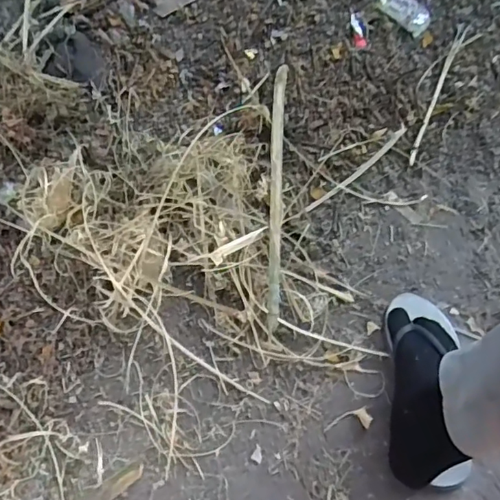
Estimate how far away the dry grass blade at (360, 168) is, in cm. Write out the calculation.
Opposite edges: (308, 212), (406, 128)
Real size ≈ 21.6 cm
Apparent size = √((406 - 308)² + (212 - 128)²) = 129 px
Focal length ≈ 520 px
Distance = focal length · real size / apparent size = 520 · 21.6 / 129 = 87.1 cm
